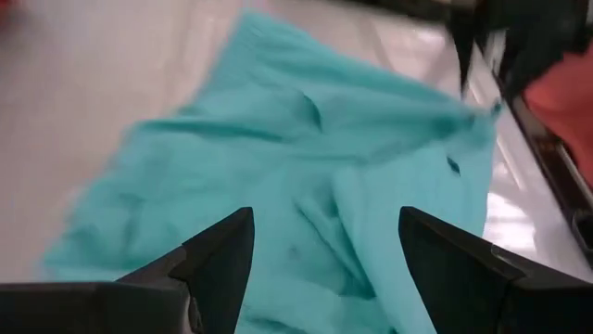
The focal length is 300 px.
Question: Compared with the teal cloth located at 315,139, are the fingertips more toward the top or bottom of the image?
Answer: bottom

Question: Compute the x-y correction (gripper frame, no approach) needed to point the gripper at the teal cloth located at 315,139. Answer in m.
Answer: 0.01 right, 0.04 down

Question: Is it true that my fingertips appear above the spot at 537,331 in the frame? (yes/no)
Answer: yes

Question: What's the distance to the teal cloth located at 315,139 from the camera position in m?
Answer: 0.37

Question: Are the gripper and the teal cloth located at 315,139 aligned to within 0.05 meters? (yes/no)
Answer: yes

